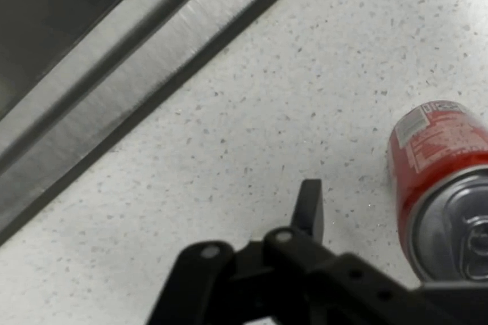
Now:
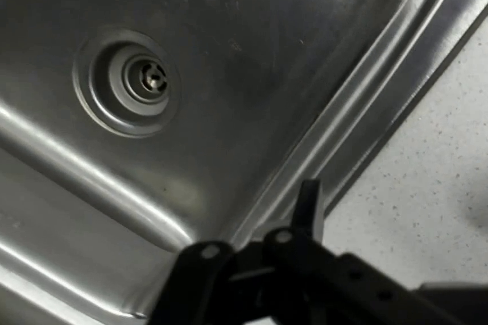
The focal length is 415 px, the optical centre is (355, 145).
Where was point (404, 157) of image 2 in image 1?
[247, 73]
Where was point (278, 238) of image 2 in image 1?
on the gripper
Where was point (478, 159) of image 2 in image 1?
[343, 99]
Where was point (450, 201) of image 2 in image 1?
[299, 148]
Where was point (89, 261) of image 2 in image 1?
out of view
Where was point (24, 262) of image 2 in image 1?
out of view
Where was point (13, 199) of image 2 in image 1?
out of view
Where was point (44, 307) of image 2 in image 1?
out of view
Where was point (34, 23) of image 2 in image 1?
out of view
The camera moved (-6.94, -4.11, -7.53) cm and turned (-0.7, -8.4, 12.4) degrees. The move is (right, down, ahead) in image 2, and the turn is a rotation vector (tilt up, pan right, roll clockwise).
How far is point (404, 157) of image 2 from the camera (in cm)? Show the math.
Same point in image 1: (247, 73)
Lens distortion: small
With the camera's turn undone = (247, 73) rotated by (0.7, 8.4, -12.4) degrees = (296, 88)
Parallax in x = 296 − 404 = -108 px
Pixels from centre = 296 − 355 = -59 px
Depth = (focal length × move right − pixels from centre × move ahead) ÷ parallax = (415 × (-6.94) − (-59) × (-7.53)) ÷ (-108) = (-2880.1 − 444.27) ÷ (-108) = -3324.37 ÷ (-108) = 30.8 cm
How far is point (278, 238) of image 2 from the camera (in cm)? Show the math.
Same point in image 1: it moves with the camera, so can't triangulate
Depth ≈ 11.2 cm
